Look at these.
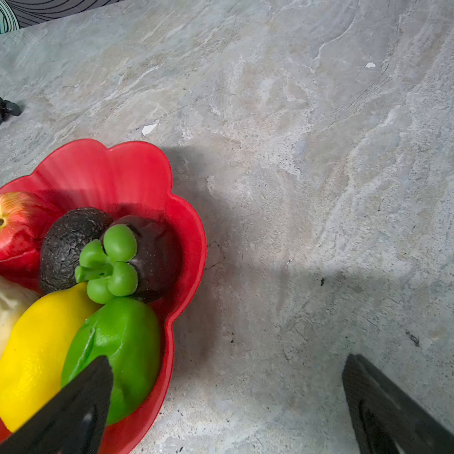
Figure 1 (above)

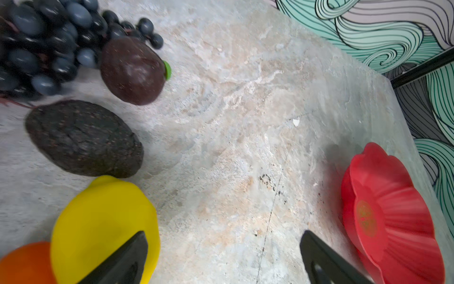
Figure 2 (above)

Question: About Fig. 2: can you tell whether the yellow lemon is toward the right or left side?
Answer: Left.

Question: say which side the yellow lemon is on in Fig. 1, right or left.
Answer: Left.

